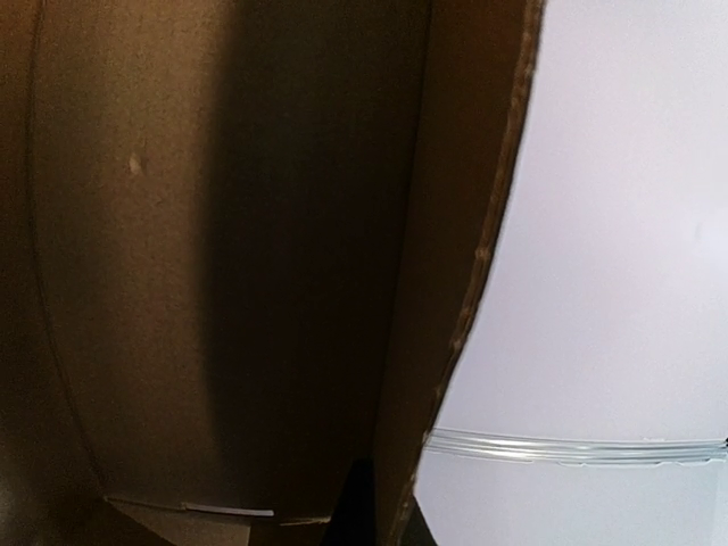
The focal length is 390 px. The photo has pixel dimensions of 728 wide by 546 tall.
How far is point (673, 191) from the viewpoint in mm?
320

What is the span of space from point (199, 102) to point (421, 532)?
114 mm

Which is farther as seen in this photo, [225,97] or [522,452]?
[522,452]

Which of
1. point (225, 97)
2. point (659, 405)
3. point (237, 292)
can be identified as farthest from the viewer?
point (659, 405)

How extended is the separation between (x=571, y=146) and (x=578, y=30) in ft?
0.39

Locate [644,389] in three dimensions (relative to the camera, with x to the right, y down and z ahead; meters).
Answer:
(0.365, 0.158, 0.405)

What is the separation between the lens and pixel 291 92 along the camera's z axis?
3.66 inches

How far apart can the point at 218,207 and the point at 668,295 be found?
472mm

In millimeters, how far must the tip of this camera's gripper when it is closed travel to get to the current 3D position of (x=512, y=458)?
440

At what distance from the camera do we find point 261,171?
10.1cm

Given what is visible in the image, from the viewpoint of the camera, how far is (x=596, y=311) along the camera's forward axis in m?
0.37

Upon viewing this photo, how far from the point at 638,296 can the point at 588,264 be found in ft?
0.28

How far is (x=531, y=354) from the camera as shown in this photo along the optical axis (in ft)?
1.30

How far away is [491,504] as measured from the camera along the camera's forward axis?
1.346 feet

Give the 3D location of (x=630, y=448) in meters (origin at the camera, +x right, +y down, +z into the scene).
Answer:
(0.385, 0.262, 0.435)

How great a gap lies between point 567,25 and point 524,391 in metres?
0.40

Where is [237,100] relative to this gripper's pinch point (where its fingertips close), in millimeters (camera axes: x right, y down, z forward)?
(-37, -100, 1)

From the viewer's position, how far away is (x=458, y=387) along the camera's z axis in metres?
0.42

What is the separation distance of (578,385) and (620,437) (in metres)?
0.15

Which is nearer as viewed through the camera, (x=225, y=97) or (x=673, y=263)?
(x=225, y=97)

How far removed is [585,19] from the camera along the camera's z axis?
27.5cm

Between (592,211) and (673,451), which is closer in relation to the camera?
(592,211)

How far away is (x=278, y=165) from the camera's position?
100mm

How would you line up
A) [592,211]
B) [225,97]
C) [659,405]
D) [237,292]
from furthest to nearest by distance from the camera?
[659,405] > [592,211] > [237,292] > [225,97]

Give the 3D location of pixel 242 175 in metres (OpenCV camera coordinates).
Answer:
(-0.035, -0.026, 0.100)

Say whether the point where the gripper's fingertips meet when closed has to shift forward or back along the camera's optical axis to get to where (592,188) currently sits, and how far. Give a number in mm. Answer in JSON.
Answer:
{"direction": "forward", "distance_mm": 238}

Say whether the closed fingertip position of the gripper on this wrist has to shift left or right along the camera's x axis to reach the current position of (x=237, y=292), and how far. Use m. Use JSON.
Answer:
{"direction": "left", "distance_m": 0.042}
